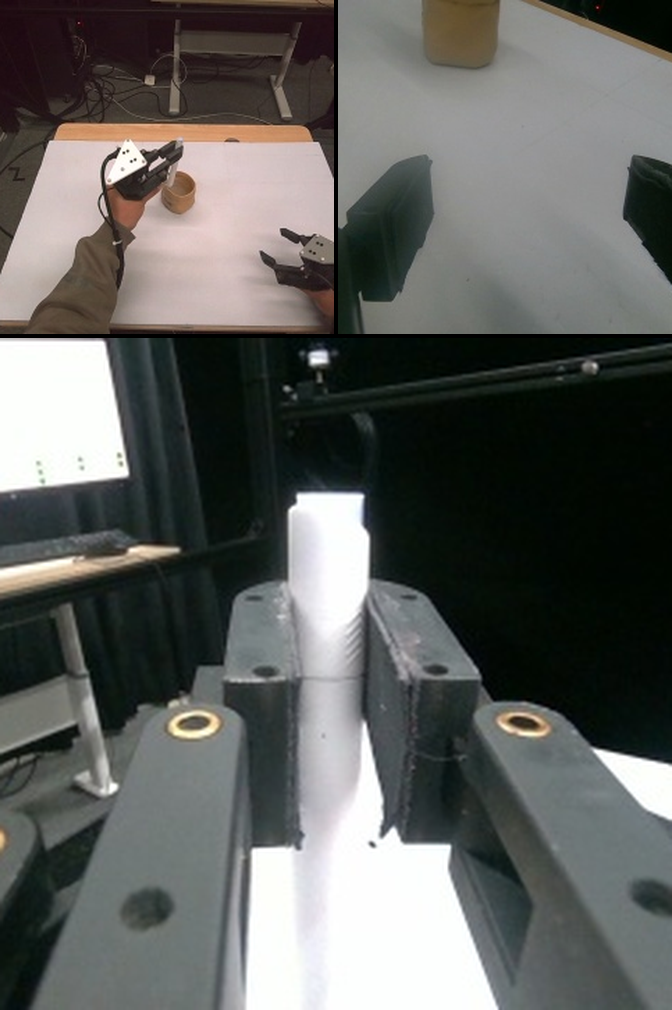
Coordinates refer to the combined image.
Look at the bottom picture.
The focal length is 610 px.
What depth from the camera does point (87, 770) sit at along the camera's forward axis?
192.7 cm

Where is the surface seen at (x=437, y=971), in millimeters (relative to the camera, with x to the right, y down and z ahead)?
(52, 155, 319)

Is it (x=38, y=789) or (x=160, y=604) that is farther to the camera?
(x=160, y=604)

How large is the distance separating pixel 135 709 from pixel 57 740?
0.308 metres

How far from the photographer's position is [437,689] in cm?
8.6

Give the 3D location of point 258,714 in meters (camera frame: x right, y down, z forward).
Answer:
(-0.011, 0.006, 0.085)

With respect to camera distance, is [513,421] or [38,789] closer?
[513,421]

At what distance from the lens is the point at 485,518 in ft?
3.640

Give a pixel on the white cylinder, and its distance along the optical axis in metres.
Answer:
[326, 638], 0.105 metres

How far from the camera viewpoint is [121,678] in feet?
6.946

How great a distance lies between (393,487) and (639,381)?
450mm

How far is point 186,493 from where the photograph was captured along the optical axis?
217.8cm

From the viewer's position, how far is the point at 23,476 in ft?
4.560

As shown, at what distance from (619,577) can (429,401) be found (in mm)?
444

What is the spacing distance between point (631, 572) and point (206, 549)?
82.1 centimetres

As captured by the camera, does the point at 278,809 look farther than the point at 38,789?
No

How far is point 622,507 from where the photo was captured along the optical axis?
3.165 feet

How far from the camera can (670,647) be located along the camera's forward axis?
3.219ft
